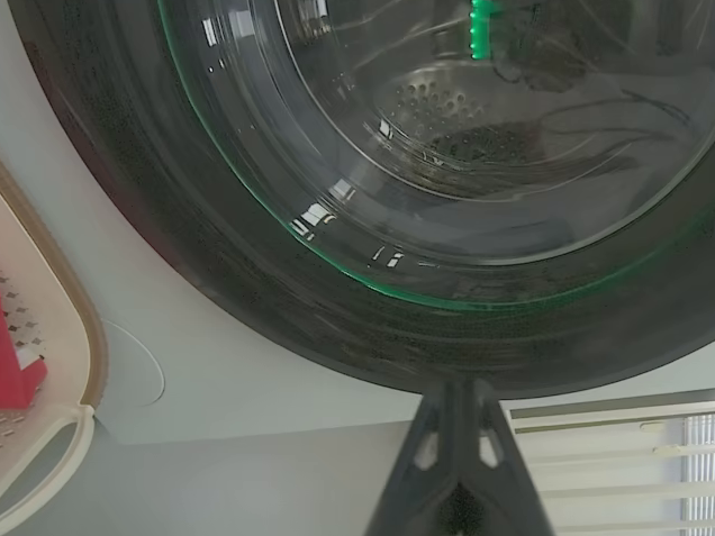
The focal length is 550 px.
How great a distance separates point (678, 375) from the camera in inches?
14.61

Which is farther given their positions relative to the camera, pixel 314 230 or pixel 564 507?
pixel 564 507

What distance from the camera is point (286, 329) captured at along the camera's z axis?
41.2 centimetres

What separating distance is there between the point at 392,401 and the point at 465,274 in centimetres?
12.6

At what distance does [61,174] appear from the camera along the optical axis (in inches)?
17.49

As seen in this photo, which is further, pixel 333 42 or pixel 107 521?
pixel 107 521

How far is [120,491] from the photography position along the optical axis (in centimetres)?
64.1

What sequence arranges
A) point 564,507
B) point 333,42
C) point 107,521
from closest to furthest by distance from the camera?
point 333,42 → point 107,521 → point 564,507

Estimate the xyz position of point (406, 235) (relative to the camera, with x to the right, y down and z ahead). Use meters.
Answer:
(0.039, -0.025, 0.431)

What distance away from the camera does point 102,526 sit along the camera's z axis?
24.11 inches

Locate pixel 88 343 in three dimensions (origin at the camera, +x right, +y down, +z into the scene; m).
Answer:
(-0.211, 0.062, 0.470)

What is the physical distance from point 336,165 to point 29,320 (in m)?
0.267

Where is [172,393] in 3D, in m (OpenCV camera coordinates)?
(-0.167, 0.117, 0.526)

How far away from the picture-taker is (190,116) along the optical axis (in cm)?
38.4

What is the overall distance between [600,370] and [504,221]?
133 mm

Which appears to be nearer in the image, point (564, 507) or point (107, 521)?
point (107, 521)

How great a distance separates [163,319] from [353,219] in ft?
0.614

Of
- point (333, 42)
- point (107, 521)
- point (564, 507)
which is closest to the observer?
point (333, 42)

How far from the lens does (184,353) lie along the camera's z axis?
19.68 inches

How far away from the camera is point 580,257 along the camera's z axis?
385 mm

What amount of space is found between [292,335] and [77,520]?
36.3 centimetres

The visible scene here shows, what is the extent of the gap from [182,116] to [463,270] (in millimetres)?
217

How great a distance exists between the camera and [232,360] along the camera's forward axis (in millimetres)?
488
